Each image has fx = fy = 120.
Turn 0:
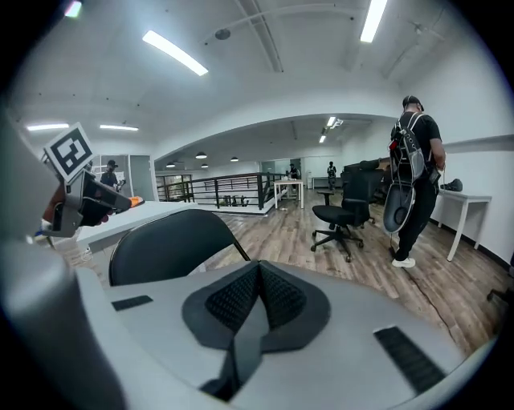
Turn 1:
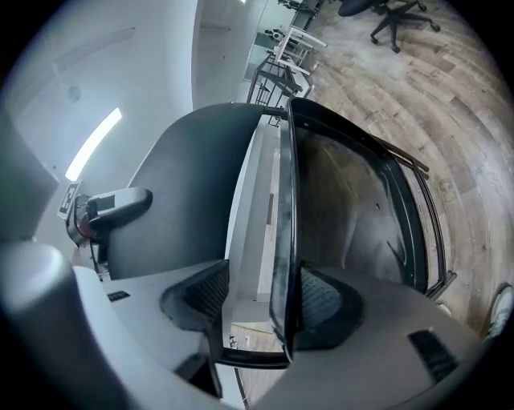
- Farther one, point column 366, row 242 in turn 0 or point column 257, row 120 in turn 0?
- point column 257, row 120 in turn 0
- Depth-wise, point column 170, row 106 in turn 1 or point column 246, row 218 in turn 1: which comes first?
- point column 246, row 218 in turn 1
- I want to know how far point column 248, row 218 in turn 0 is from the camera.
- 2.75 meters
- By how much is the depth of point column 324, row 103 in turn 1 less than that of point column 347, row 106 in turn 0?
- 0.58 meters
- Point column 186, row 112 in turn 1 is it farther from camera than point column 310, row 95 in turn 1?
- yes
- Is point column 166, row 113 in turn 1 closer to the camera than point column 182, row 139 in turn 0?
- yes
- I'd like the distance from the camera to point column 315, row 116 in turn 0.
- 2.18 meters
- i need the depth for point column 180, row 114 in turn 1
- 2.31 meters
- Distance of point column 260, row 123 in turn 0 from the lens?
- 2.55 meters
